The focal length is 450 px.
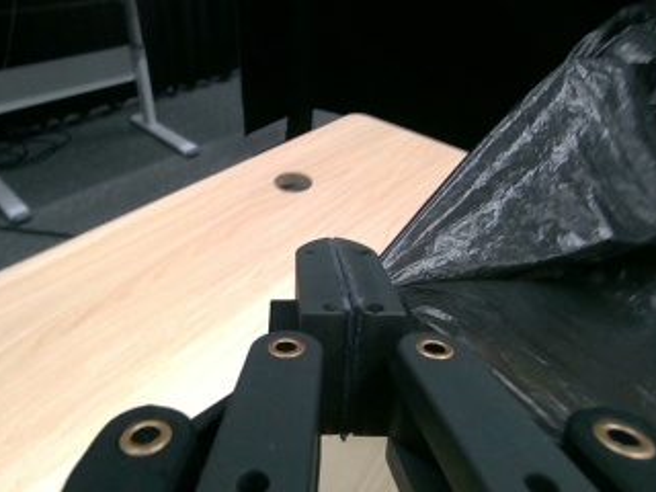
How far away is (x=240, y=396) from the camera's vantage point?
5.9 cm

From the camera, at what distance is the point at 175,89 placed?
8.240 ft

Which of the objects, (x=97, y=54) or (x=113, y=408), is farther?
(x=97, y=54)

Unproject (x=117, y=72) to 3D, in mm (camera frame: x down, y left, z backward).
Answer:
(-784, 949, -1934)

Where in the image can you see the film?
(579, 206)

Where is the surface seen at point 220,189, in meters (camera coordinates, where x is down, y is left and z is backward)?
(-0.072, 0.137, -0.557)

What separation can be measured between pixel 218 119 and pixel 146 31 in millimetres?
591

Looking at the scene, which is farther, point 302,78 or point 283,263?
point 302,78

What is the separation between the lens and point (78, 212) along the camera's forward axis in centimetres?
158.1

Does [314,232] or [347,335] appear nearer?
[347,335]

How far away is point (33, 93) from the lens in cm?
172.3

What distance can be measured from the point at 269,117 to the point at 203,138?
476 mm

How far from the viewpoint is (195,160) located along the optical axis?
192.9 centimetres

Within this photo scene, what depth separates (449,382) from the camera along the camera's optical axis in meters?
0.064

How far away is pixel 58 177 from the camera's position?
5.742 feet

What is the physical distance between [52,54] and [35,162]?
0.502 metres

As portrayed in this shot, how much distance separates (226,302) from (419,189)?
307mm

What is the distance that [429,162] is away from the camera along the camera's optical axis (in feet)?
2.136
